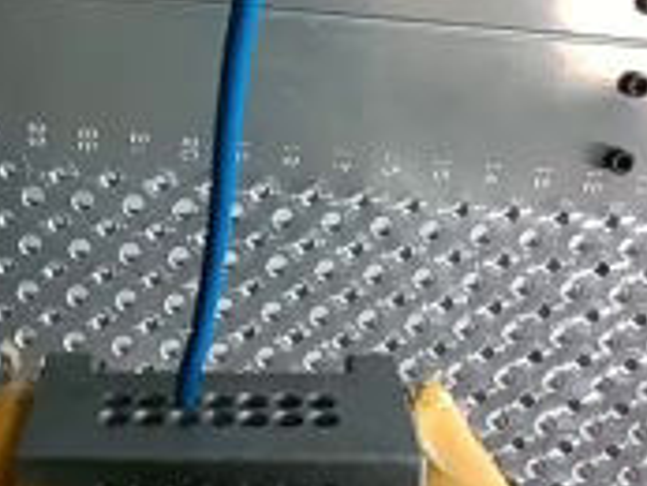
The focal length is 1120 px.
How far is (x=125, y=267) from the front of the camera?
0.448m

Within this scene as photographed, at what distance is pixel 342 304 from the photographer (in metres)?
0.463

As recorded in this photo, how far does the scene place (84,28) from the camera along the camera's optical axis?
42.0 cm

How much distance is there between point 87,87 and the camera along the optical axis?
1.399 feet

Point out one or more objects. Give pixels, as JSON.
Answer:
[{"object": "blue cable", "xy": [241, 65]}, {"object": "grey multi-hole connector", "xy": [230, 416]}]

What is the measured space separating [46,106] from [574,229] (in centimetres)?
21.5

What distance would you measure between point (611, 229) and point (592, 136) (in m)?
0.040

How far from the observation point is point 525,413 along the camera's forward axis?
486 millimetres

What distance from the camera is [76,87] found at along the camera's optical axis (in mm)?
426

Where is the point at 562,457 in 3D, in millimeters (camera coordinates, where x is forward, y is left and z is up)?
(494, -101, -92)

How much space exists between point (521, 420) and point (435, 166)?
0.118 metres

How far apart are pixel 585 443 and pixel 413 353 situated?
8.6 cm

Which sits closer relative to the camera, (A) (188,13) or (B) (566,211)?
(A) (188,13)

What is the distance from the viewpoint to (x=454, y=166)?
45.1cm

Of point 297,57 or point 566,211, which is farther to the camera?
point 566,211

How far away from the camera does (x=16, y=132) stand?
42.8cm

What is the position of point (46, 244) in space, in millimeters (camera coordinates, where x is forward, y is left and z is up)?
(442, 111, -1)

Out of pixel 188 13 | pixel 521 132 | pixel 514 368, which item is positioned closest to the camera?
pixel 188 13
